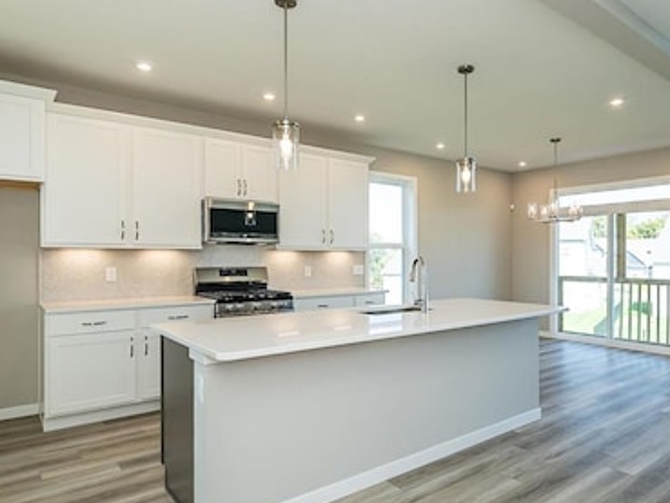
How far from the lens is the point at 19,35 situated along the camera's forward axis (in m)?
3.38

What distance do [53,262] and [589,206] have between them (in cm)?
657

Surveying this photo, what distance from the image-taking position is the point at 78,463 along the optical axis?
130 inches

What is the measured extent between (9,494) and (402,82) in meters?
3.73

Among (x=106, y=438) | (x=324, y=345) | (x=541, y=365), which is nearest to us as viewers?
(x=324, y=345)

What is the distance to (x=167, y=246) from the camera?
4525mm

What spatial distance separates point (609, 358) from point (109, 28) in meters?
6.06

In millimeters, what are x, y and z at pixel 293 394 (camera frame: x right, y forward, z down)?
(-192, 2535, 732)

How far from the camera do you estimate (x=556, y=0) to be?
2.39m

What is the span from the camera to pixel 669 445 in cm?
312

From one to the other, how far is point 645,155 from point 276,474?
20.7ft

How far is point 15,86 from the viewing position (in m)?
3.78

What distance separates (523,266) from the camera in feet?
25.3

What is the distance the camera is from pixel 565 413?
381 centimetres

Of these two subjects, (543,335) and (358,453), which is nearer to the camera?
(358,453)

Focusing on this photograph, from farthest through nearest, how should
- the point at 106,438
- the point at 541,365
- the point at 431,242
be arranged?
the point at 431,242 > the point at 541,365 > the point at 106,438

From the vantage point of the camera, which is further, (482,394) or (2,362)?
(2,362)

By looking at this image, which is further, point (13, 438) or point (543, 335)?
point (543, 335)

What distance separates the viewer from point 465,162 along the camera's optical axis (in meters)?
3.39

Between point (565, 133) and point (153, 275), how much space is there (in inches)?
185

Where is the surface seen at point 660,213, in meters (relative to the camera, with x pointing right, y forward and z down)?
(4.41, 6.02, -0.51)

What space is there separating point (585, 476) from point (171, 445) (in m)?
2.40

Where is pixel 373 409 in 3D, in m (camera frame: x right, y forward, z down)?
(0.24, 2.81, 0.91)
